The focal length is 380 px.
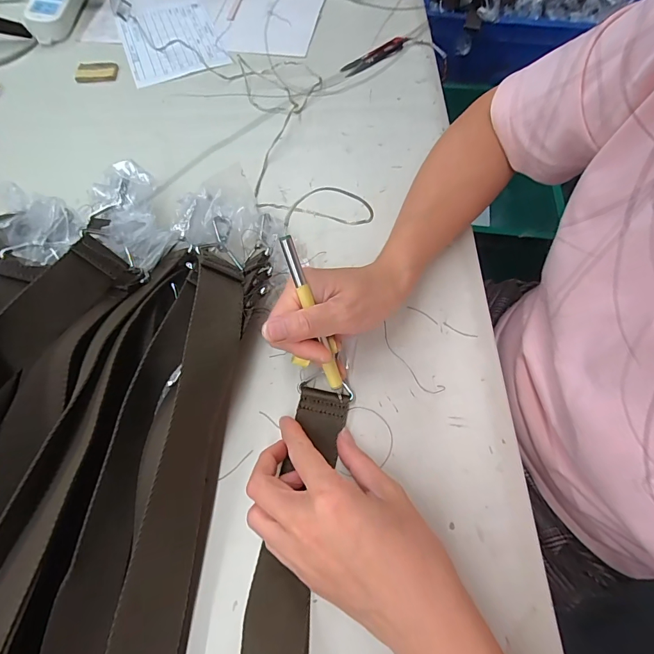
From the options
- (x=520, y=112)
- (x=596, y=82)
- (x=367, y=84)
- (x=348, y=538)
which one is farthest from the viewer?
(x=367, y=84)

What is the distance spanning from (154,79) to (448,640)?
2.272 ft

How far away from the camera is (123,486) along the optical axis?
11.27 inches

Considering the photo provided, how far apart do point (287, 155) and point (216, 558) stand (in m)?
0.415

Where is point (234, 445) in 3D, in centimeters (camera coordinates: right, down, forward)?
(-7.4, 9.4, 30.7)

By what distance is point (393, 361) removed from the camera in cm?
33.3

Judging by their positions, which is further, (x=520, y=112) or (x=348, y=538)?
(x=520, y=112)

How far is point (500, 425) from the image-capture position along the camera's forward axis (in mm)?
306

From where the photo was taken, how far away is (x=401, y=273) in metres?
0.314

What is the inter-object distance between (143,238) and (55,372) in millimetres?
129

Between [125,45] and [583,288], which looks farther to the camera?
[125,45]

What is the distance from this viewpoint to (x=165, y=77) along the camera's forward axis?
21.53 inches

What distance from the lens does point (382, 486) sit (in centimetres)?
25.7

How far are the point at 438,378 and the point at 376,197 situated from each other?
21.7 centimetres

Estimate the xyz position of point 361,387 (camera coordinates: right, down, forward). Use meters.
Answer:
(0.029, 0.050, 0.324)

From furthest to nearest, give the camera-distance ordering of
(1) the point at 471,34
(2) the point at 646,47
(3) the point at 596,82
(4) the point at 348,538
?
(1) the point at 471,34 → (3) the point at 596,82 → (2) the point at 646,47 → (4) the point at 348,538

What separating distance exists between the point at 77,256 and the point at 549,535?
0.491 m

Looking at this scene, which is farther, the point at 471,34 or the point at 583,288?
the point at 471,34

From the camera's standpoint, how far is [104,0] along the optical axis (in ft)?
2.112

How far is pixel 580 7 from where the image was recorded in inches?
42.02

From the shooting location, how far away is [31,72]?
21.59 inches

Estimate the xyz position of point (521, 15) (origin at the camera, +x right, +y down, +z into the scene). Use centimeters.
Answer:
(55.4, -88.8, 106.5)
